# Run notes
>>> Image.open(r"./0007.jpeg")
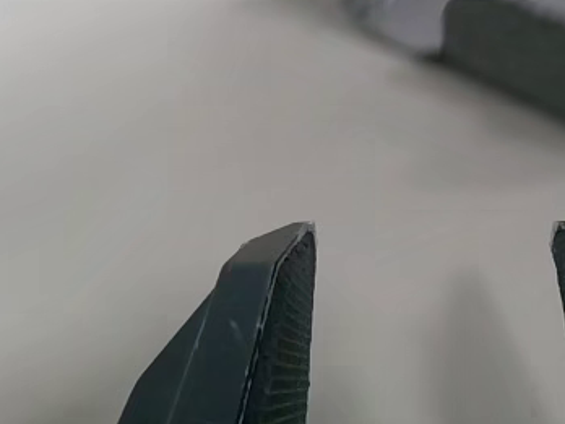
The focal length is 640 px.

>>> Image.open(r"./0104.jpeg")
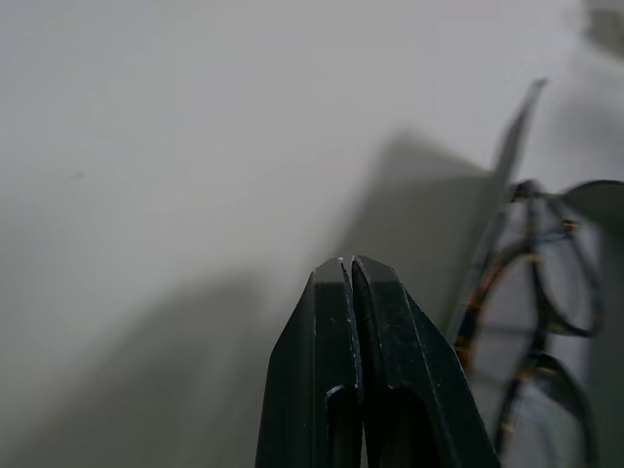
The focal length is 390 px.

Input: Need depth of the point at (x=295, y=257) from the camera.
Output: 12.5cm
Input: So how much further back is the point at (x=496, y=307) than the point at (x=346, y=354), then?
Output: 6.5cm
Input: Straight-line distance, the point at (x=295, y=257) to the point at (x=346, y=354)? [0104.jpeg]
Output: 6.5cm
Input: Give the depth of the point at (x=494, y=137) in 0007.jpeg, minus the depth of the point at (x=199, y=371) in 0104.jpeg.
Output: 4.7cm
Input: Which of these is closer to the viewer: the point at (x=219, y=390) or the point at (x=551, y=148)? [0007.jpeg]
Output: the point at (x=219, y=390)
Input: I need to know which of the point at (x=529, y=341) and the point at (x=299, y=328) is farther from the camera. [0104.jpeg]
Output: the point at (x=529, y=341)
